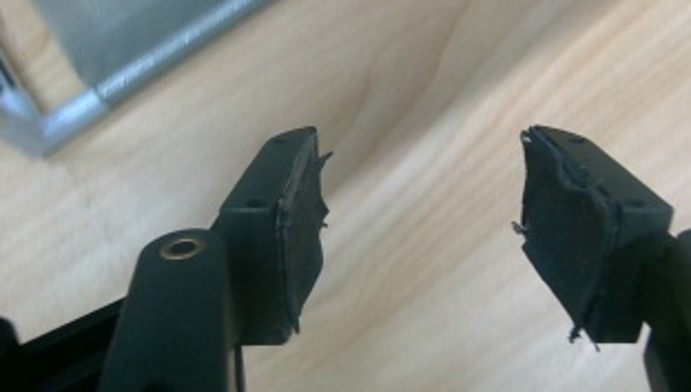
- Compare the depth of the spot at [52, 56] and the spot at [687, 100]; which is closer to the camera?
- The spot at [687, 100] is the nearer one.
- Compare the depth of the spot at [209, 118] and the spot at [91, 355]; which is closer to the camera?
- The spot at [91, 355] is the nearer one.
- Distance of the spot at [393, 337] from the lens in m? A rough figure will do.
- Maybe 0.17 meters.
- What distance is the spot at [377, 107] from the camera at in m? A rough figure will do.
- Roughly 0.19 meters.
